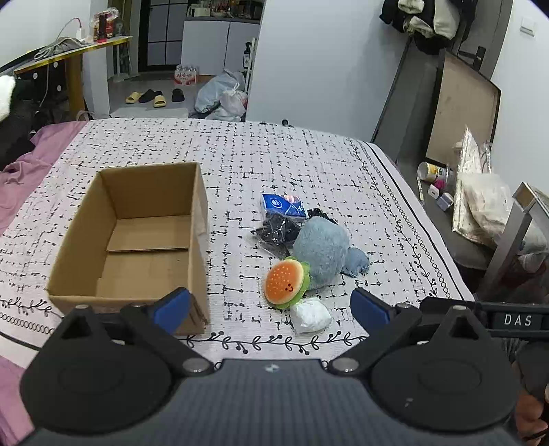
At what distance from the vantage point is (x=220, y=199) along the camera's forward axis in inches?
17.35

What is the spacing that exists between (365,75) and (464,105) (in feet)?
2.92

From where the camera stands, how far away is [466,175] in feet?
1.85

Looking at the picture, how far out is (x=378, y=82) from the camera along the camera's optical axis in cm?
136.6

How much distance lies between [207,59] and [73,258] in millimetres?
2701

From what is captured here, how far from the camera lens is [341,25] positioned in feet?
3.62

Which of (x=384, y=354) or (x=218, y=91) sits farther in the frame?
(x=218, y=91)

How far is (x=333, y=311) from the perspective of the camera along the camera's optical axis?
322mm

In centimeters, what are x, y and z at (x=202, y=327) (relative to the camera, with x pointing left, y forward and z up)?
(6.9, 24.1, -10.0)

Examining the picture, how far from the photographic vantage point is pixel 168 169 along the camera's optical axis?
0.32 meters

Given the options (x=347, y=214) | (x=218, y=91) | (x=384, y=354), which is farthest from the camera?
(x=218, y=91)

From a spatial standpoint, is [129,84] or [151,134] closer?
[151,134]

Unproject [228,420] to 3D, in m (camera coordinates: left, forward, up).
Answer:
(0.009, 0.041, -0.039)

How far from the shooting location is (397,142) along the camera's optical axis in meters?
1.34

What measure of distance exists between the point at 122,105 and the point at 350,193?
6.881 ft

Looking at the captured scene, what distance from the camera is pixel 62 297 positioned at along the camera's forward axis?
0.17 m

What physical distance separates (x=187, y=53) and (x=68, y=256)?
2.73 m
